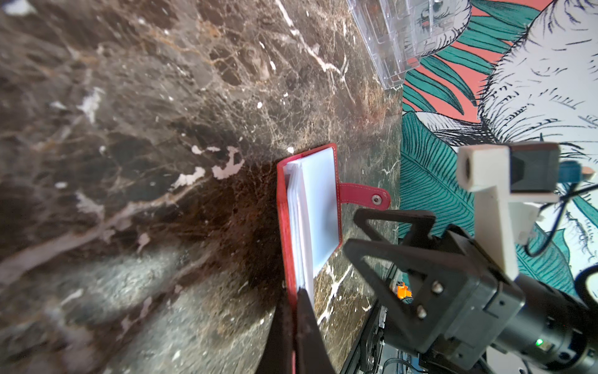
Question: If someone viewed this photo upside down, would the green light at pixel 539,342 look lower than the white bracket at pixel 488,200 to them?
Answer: no

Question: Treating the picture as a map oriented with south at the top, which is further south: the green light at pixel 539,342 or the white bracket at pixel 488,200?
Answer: the white bracket

